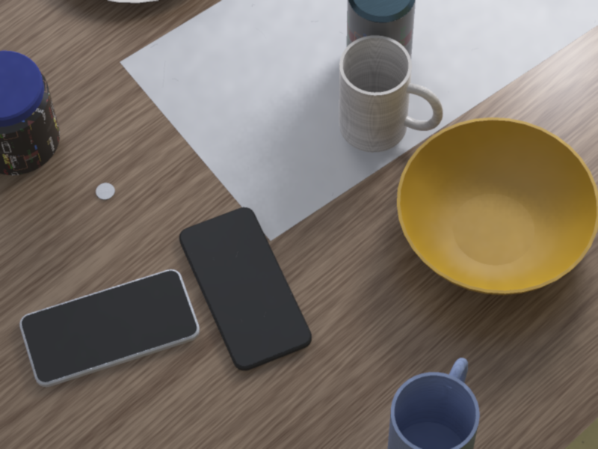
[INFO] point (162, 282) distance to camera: 5 ft
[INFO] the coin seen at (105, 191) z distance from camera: 5 ft
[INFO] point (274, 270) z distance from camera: 5 ft
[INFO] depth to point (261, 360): 5 ft
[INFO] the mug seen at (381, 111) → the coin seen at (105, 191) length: 1 ft
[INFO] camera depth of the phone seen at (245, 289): 5 ft
